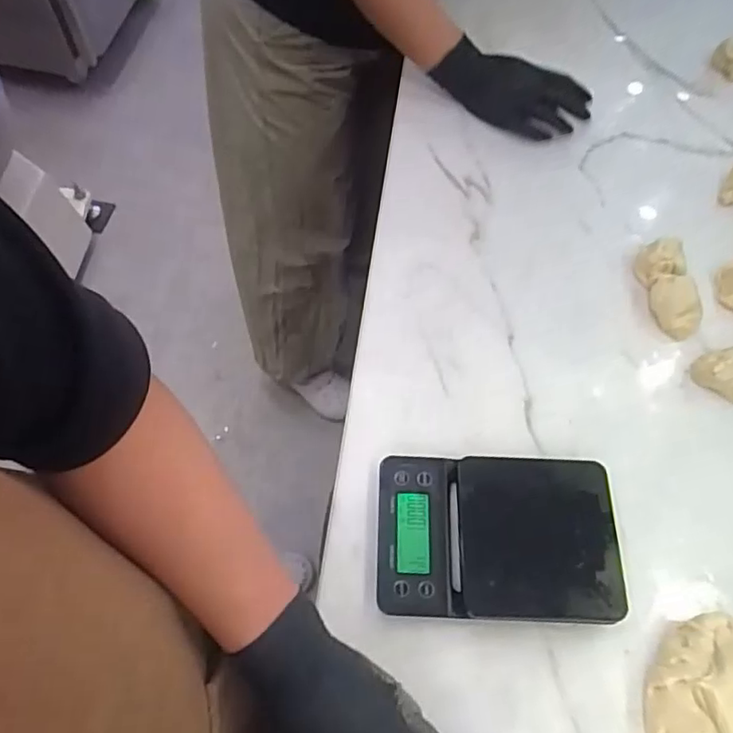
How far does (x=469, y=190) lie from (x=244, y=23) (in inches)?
16.46

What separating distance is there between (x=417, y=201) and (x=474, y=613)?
0.431m

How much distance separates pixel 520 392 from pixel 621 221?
0.261 m

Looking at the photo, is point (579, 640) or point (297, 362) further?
point (297, 362)

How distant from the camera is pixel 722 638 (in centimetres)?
44.8

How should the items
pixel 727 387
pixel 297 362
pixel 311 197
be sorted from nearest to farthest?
pixel 727 387
pixel 311 197
pixel 297 362

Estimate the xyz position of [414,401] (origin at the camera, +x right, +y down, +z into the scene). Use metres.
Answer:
(0.045, 0.032, 0.566)

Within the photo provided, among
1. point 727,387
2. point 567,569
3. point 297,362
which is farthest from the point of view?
point 297,362

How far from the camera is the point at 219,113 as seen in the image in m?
1.009

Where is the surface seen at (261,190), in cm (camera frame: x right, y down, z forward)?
(-18.3, -30.7, 106.3)

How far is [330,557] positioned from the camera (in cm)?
48.4

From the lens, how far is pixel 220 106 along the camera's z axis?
99.1cm

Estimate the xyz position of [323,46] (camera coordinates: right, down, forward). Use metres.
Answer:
(-0.059, -0.440, 0.837)

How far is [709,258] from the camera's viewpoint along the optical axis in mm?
655

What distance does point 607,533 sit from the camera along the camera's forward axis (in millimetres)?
491

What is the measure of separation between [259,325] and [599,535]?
0.996 m

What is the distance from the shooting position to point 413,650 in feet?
1.531

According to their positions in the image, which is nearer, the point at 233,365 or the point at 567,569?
the point at 567,569

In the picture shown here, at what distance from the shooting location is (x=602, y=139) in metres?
0.737

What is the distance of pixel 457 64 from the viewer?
67.8 cm

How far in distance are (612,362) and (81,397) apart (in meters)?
0.472

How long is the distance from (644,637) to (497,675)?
124 mm

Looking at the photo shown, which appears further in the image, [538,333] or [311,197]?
[311,197]
